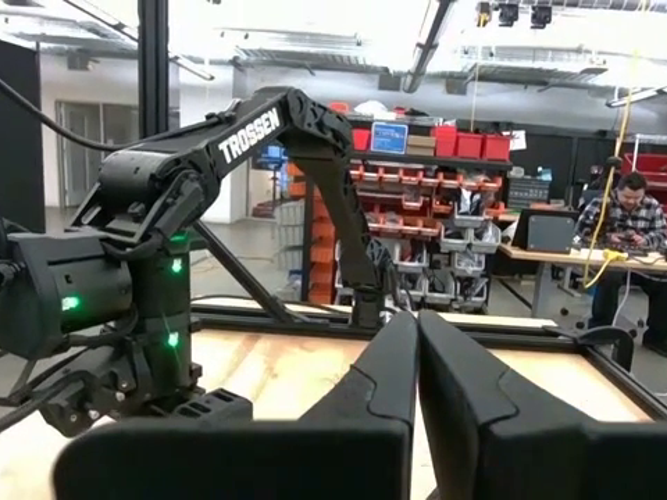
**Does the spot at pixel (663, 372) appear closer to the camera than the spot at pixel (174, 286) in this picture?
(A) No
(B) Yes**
A

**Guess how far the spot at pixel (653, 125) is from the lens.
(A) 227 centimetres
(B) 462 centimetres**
B

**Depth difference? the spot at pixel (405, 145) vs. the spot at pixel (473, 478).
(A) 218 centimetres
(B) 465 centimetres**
A

